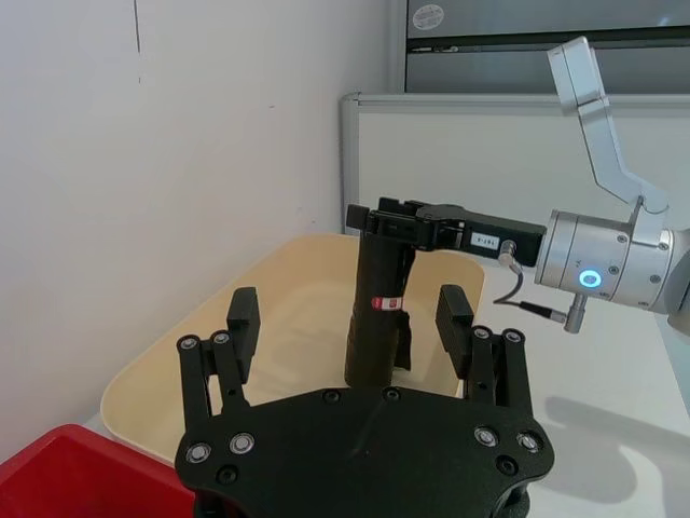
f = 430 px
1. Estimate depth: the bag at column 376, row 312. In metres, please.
0.348 metres.
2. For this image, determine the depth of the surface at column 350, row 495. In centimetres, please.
8.8 centimetres.
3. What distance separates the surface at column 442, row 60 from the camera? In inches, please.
35.6 inches.
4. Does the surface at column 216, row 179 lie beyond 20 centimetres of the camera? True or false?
True.
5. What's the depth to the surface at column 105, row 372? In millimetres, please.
414 millimetres.
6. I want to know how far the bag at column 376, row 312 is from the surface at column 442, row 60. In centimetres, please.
75.3 centimetres.
